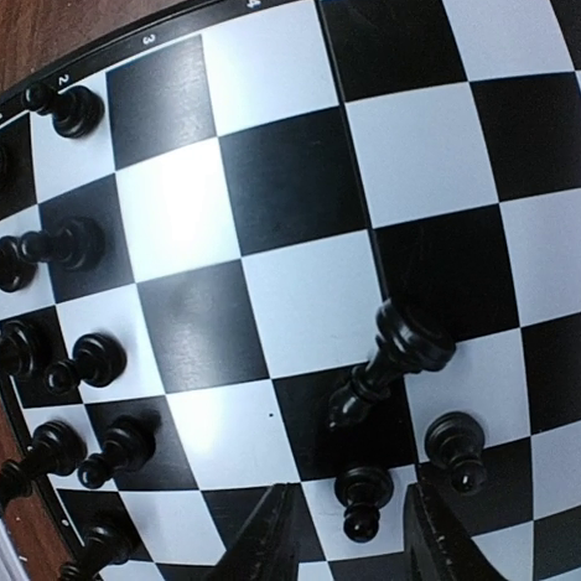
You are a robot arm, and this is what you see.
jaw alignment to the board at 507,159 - 3.8 centimetres to the right, 7.6 centimetres up
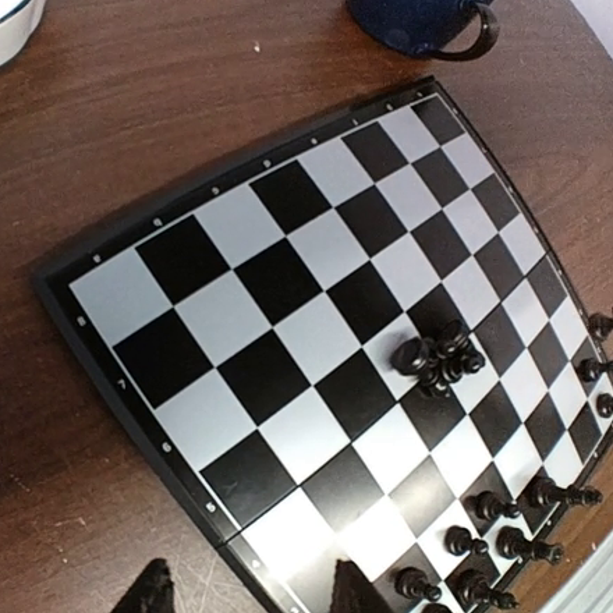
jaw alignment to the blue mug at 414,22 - 10.5 centimetres to the right, 17.4 centimetres up
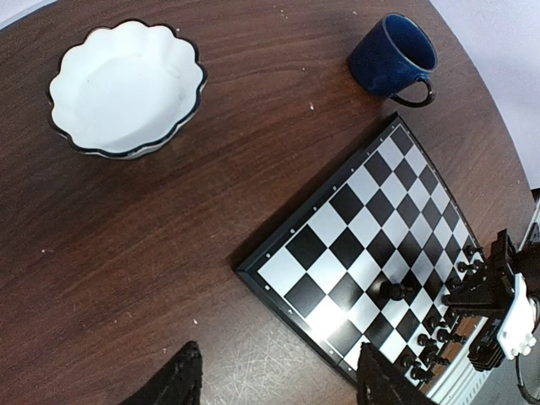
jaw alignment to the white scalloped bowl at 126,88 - 14.8 centimetres to the left, 9.9 centimetres up
